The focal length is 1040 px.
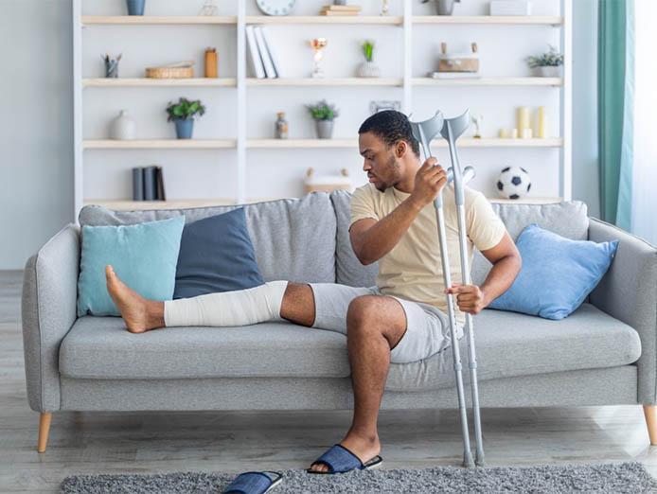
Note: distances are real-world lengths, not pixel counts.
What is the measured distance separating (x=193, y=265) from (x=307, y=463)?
33.2 inches

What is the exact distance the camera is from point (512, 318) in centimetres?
333

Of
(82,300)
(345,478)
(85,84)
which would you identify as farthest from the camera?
(85,84)

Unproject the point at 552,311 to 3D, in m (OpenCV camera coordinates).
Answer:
(0.71, 0.21, 3.31)

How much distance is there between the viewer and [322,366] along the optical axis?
3057mm

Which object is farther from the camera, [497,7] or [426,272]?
[497,7]

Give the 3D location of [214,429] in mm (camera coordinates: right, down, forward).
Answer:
(-372, 594, 3373)

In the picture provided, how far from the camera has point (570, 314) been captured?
3371mm

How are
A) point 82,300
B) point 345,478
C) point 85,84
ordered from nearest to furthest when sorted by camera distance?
point 345,478, point 82,300, point 85,84

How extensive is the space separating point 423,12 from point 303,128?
103 cm

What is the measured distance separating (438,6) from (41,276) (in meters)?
3.88

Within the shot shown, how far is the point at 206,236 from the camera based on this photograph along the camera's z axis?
3559 mm

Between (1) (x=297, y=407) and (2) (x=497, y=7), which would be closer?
(1) (x=297, y=407)

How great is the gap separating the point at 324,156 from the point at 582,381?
3.54 metres

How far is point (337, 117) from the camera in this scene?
6445 mm

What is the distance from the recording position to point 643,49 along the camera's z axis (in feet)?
20.1

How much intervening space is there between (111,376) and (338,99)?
145 inches

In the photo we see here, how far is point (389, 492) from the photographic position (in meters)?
2.75

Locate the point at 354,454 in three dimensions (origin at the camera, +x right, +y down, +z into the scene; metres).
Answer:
(0.07, 0.59, 2.95)

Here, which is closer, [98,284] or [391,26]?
[98,284]

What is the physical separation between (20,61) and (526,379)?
4.77 m

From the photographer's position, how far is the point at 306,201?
3.71m

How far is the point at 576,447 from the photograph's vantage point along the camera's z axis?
126 inches
